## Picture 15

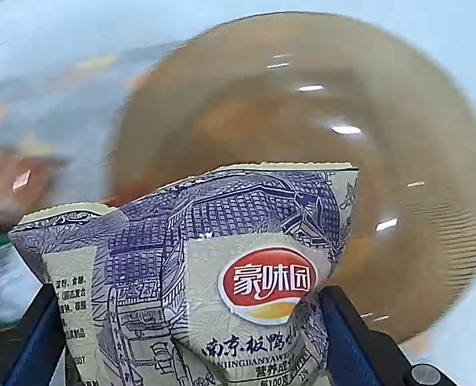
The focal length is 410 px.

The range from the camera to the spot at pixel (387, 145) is 32.0 centimeters.
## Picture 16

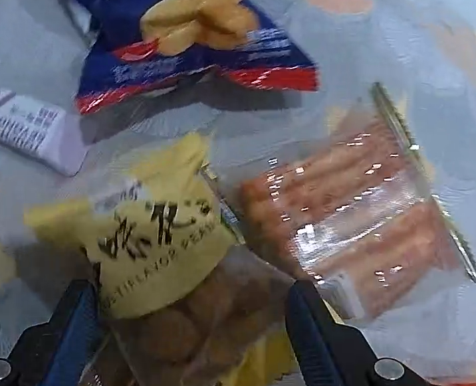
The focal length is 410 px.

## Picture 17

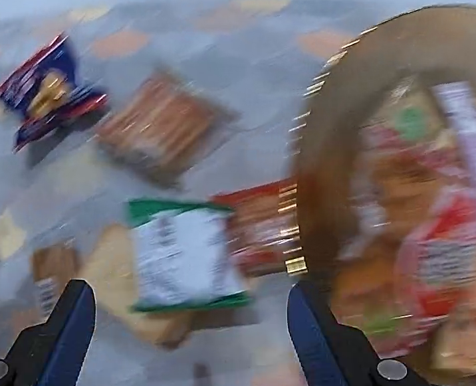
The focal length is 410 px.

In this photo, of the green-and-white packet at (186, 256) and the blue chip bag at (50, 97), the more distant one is the blue chip bag.
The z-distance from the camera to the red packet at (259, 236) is 23.9 centimeters.
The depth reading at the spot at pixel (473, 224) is 15.8 centimeters.
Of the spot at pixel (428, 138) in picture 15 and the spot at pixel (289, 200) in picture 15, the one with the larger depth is the spot at pixel (428, 138) in picture 15.
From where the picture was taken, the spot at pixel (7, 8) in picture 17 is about 43.6 centimeters away.
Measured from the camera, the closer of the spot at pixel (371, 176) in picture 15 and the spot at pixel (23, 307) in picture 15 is the spot at pixel (23, 307) in picture 15.
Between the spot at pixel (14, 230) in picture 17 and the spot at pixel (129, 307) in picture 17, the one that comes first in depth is the spot at pixel (129, 307) in picture 17.
